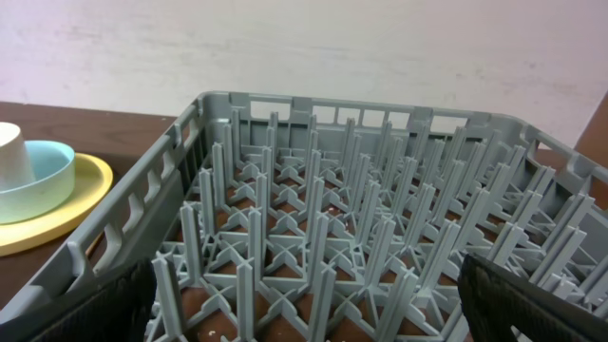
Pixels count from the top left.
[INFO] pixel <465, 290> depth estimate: 8.9 cm
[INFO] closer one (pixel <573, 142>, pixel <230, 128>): pixel <230, 128>
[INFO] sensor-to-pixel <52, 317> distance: 6.2 cm
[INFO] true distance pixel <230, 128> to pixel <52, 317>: 36.0 cm
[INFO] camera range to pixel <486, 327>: 8.0 cm
